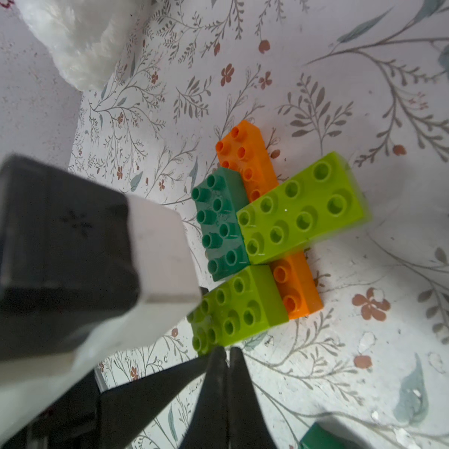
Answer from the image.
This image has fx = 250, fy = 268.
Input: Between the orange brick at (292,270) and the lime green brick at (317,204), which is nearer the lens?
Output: lime green brick
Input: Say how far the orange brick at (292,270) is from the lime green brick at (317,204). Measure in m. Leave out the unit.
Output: 0.040
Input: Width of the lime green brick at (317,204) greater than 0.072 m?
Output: no
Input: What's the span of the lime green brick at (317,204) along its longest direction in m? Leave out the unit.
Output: 0.063
